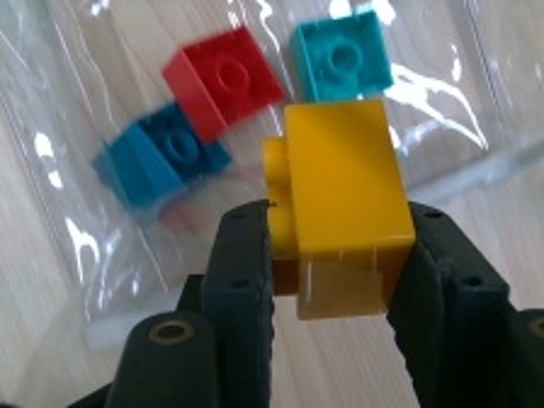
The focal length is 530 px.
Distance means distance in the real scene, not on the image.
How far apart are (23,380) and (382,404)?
0.148 metres

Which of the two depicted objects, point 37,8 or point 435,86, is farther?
point 435,86

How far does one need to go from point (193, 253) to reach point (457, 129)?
12.6cm

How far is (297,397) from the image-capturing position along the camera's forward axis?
0.732ft

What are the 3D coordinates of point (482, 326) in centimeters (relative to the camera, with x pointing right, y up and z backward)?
(2.9, -1.7, -7.2)

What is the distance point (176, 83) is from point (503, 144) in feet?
0.479

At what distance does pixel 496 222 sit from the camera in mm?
235

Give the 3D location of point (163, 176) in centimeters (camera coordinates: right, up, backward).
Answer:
(-3.7, 1.0, -18.2)

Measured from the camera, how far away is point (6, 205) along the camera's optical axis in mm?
202

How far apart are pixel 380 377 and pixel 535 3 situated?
7.14 inches

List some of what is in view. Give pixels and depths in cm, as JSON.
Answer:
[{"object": "blue brick", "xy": [156, 159], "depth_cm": 18.0}, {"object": "red brick", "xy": [224, 74], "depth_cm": 18.8}, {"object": "yellow brick", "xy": [338, 200], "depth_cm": 9.0}]

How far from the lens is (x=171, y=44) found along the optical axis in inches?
8.21

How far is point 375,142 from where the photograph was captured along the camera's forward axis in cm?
9.6

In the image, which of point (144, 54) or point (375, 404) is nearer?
point (144, 54)

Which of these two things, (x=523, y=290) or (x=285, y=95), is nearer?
(x=285, y=95)

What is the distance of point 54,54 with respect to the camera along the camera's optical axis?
0.202 metres

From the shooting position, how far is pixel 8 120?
20.1 centimetres

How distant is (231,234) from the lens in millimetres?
90
